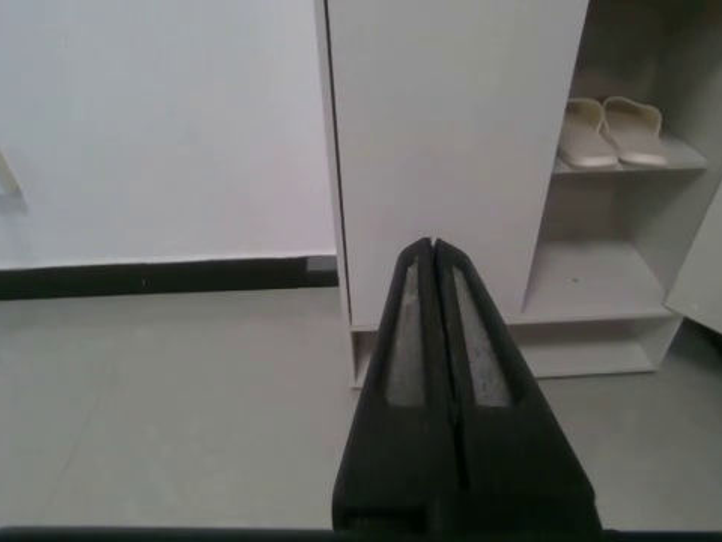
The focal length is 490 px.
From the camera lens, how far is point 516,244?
58.6 cm

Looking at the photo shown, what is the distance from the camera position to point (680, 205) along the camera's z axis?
25.55 inches

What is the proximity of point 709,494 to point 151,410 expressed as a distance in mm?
785

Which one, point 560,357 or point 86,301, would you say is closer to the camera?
point 560,357

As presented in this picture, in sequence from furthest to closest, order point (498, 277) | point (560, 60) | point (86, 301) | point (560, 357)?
point (86, 301), point (560, 357), point (498, 277), point (560, 60)

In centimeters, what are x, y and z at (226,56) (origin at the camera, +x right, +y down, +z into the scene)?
(-18.3, -29.3, 69.4)

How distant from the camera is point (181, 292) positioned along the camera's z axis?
927mm

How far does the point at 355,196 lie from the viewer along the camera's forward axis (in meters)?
0.529

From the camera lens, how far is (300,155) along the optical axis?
2.571 feet

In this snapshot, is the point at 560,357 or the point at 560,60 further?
the point at 560,357

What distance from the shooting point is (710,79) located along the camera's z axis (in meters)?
0.580

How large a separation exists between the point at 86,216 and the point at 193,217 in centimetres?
17.1

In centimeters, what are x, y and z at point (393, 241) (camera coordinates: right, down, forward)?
(3.7, -3.3, 56.9)

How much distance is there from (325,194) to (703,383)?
674 mm

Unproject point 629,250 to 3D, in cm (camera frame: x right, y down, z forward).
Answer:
(43.1, -3.2, 77.0)

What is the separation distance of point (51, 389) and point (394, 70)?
0.716m

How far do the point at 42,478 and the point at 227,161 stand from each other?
0.508 metres

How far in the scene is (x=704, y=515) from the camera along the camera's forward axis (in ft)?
1.939

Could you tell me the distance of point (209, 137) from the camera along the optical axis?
763mm

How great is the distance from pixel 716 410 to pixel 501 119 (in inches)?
22.82

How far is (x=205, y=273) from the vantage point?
905 millimetres

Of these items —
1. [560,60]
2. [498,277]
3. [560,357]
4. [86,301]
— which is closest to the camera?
[560,60]
